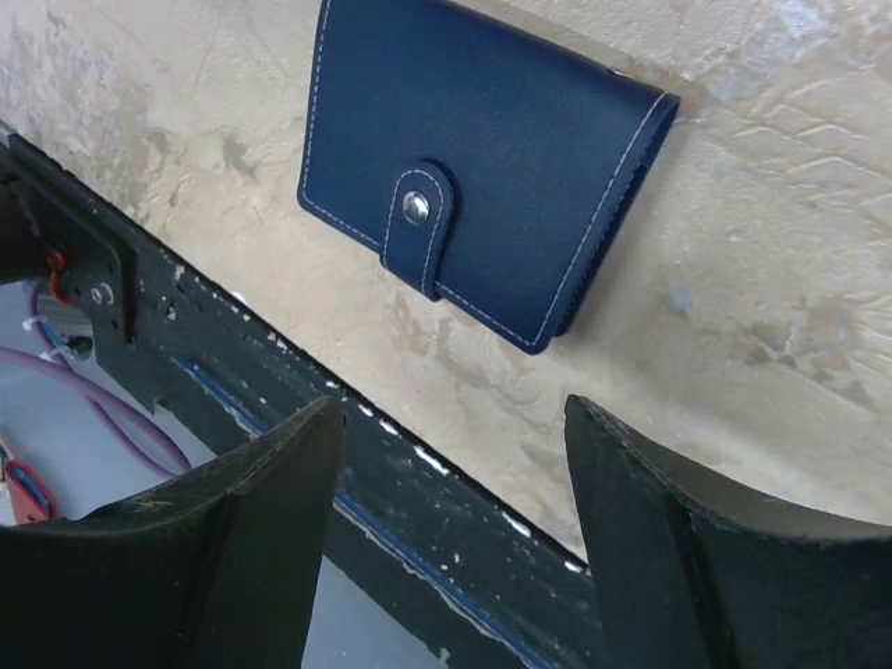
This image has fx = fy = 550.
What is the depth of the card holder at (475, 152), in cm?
15.5
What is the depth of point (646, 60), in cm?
13.3
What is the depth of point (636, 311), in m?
0.16
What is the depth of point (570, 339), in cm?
17.3
